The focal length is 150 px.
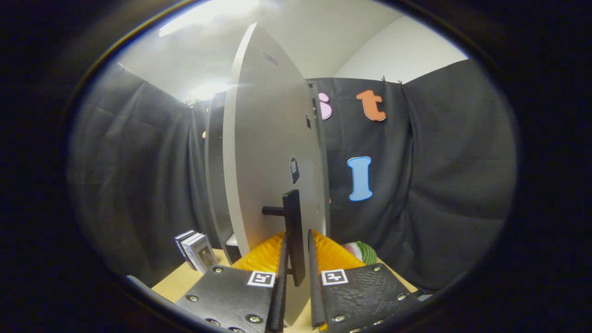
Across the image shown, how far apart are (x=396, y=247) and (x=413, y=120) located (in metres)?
1.111

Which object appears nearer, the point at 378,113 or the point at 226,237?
the point at 226,237

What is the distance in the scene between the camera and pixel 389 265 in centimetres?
87.6

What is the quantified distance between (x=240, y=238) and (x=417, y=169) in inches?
43.16

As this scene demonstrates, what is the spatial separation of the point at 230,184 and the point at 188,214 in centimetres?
99.0

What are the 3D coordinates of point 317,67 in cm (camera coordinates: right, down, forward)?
(26.9, -186.7, 180.6)

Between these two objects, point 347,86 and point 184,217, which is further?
point 347,86

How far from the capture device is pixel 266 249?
0.109 meters

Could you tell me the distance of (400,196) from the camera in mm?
875

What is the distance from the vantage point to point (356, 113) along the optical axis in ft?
2.875

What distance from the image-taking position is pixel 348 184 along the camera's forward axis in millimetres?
918

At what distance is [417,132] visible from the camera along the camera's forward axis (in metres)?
0.776

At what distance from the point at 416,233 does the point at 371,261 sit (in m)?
0.545

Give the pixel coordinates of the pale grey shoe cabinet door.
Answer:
[263, 152]

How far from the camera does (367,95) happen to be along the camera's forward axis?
2.797 ft

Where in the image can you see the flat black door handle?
[294,231]

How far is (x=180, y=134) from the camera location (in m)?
0.784

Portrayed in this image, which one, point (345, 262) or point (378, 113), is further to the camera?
point (378, 113)

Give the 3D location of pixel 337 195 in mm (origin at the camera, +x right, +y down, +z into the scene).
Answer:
(242, 171, 934)
